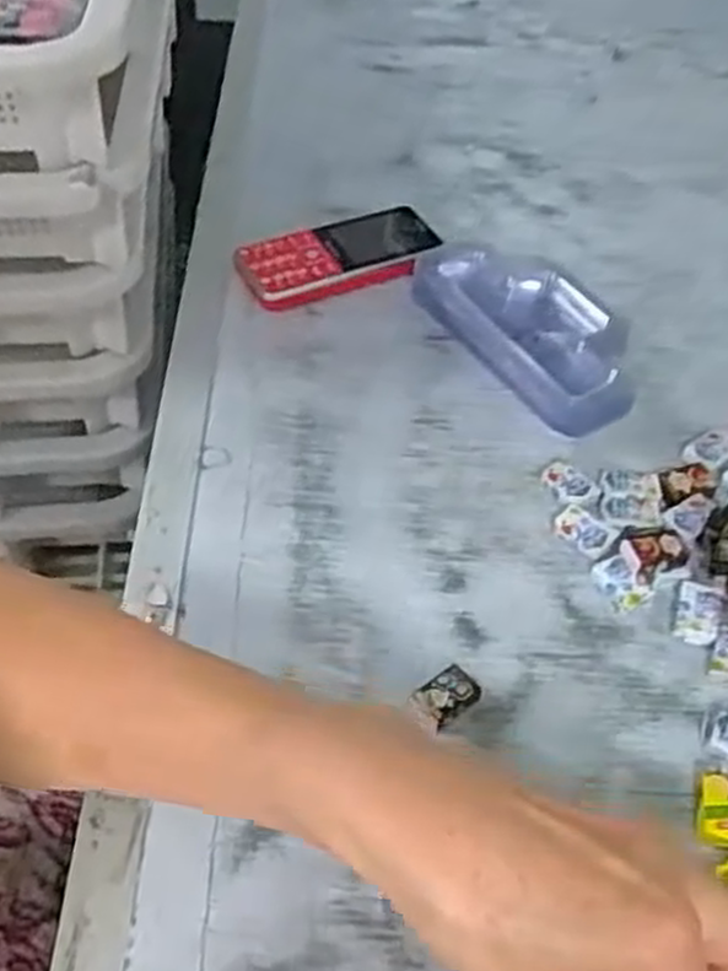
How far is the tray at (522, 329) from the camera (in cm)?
51.5
